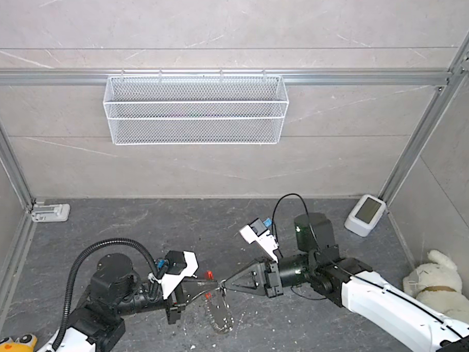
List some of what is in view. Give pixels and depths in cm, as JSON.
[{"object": "white wire mesh basket", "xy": [253, 116], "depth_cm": 89.9}, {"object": "white digital clock device", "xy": [369, 210], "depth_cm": 114.9}]
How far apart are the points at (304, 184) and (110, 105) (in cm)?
65.4
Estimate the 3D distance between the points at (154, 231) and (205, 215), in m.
0.173
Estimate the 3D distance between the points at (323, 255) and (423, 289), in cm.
45.0
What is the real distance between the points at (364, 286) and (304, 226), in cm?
14.8
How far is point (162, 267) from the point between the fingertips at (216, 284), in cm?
15.4
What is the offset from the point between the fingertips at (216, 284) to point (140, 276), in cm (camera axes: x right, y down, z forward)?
-13.0, -2.6, -8.7
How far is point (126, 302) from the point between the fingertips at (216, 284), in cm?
17.2
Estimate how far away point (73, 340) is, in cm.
55.8
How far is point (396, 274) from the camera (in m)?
1.052
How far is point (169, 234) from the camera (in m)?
1.145
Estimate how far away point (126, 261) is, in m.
0.608
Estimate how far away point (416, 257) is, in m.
1.130
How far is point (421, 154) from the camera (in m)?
1.107
